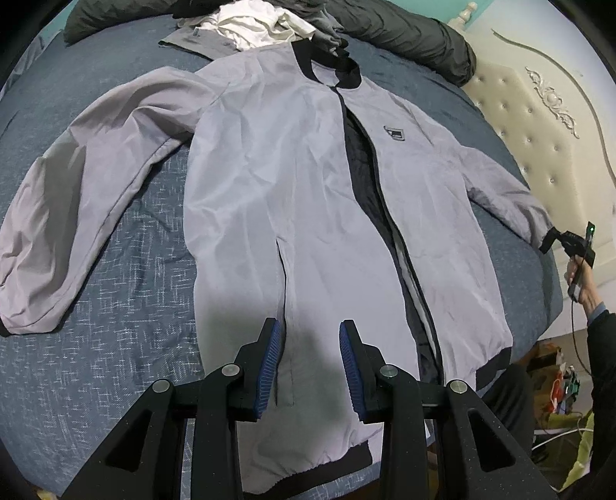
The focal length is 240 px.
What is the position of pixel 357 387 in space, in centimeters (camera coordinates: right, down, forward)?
(1.7, 4.5, 7.4)

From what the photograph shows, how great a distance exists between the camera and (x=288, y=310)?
201 mm

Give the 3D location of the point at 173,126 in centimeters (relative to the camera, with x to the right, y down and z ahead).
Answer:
(-15.3, -15.2, 20.5)

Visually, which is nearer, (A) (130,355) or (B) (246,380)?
(B) (246,380)

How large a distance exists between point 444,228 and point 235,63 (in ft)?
1.392

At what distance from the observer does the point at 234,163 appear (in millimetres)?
230

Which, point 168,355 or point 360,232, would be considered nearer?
point 168,355

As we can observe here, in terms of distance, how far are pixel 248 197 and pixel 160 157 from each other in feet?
0.365

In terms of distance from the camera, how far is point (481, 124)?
67.1cm

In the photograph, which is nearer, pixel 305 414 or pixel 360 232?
pixel 305 414

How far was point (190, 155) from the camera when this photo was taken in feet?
0.667

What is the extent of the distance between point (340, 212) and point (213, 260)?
150 millimetres

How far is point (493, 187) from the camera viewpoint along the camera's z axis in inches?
17.31

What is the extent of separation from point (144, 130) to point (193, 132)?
0.200ft

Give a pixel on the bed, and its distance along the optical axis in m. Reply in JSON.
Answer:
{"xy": [115, 346], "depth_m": 0.147}

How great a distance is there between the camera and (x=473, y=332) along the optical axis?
10.23 inches

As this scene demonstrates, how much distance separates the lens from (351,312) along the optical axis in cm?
21.7

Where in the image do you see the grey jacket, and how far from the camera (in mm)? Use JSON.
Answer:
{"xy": [293, 200], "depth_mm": 248}

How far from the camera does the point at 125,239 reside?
0.183 m
